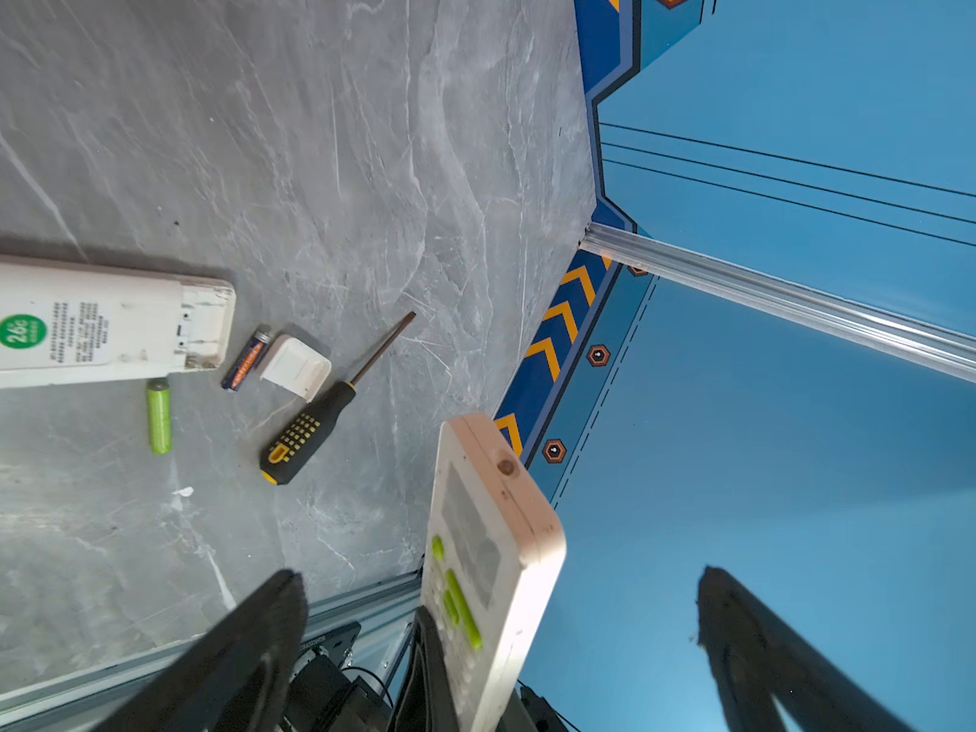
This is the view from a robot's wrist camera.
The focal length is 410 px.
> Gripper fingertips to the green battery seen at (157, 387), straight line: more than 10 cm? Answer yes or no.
Yes.
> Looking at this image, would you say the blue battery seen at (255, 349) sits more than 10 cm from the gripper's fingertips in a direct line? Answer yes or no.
Yes.
